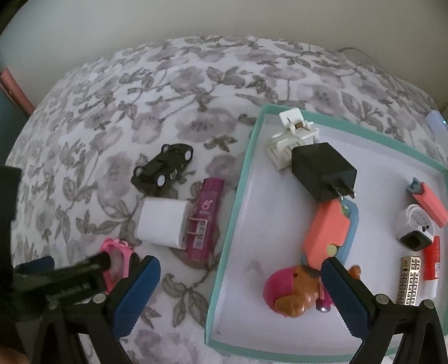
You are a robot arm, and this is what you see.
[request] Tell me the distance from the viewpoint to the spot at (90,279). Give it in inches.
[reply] 4.5 in
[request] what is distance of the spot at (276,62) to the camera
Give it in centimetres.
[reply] 28.5 cm
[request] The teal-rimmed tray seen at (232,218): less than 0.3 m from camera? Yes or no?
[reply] yes
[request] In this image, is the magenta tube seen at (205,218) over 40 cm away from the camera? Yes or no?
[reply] no
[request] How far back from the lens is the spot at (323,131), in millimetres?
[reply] 198 mm
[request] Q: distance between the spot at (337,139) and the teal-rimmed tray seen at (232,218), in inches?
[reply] 6.2 in
